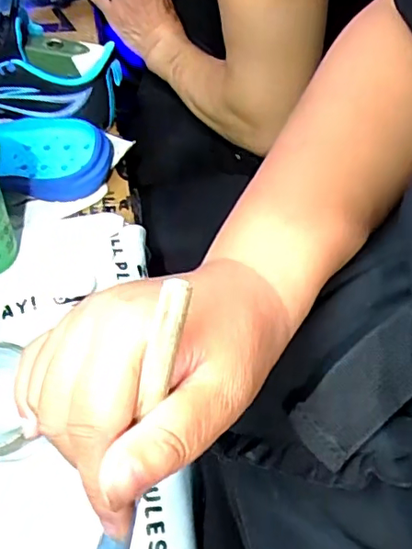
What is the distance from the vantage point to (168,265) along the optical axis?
56.4 cm

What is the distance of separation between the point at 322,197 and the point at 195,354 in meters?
0.106

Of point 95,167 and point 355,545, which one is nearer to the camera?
point 355,545

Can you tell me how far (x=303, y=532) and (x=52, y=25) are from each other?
2.188 ft

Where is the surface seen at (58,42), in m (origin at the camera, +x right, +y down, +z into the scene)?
(-0.146, -0.230, 0.526)

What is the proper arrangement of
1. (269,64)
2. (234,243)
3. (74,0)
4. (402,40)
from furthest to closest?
(74,0), (269,64), (402,40), (234,243)

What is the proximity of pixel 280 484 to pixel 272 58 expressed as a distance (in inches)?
15.25

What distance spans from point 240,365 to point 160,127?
0.581 m

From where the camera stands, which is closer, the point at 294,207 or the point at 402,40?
the point at 294,207

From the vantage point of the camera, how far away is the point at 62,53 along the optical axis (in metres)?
0.518

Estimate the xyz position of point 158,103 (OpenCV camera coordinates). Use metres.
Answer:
(-0.066, -0.239, 0.749)

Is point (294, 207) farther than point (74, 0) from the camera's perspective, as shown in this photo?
No

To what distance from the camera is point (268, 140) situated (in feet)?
1.861

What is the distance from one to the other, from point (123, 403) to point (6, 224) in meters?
0.332

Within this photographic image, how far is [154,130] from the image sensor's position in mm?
732

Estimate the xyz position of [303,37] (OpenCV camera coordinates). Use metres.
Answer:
(0.091, -0.223, 0.509)

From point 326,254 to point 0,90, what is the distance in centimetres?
42.9

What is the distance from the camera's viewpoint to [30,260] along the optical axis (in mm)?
514

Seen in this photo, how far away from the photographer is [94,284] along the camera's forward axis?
0.504 meters

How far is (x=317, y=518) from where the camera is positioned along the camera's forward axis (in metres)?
0.256

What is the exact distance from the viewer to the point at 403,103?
284mm

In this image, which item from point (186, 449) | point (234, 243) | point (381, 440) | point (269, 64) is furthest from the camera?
point (269, 64)

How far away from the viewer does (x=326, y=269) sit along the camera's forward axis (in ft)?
0.847
